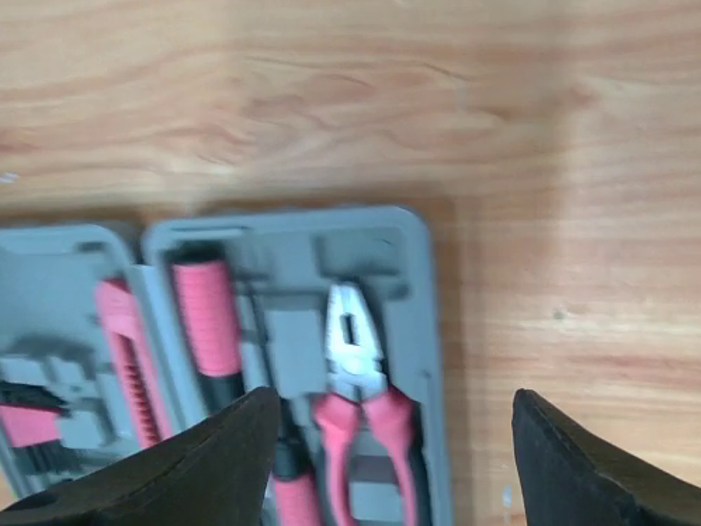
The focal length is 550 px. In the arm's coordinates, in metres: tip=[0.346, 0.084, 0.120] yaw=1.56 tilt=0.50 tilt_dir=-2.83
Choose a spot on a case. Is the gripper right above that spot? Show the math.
Case: pixel (38, 335)
Going straight down, the gripper lands at: (435, 304)
Offset right in the picture ≈ -0.213 m
Offset up in the picture ≈ -0.036 m
Picture right, in the arm's axes = (cos(yaw), sin(yaw)) = (cos(1.56), sin(1.56)) = (0.011, 1.000)
Picture up, in the arm's axes = (-sin(yaw), cos(yaw)) = (-1.000, 0.011)
Move = offset right · picture right + offset up · picture up = -0.213 · (0.011, 1.000) + (-0.036) · (-1.000, 0.011) = (0.034, -0.213) m
Target = tip + move = (0.346, 0.084) + (0.034, -0.213) = (0.380, -0.129) m
Length of the move = √(0.034² + (-0.213)²) = 0.216 m
Lined up (within 0.02 m)? 0.216 ≥ 0.02, so no
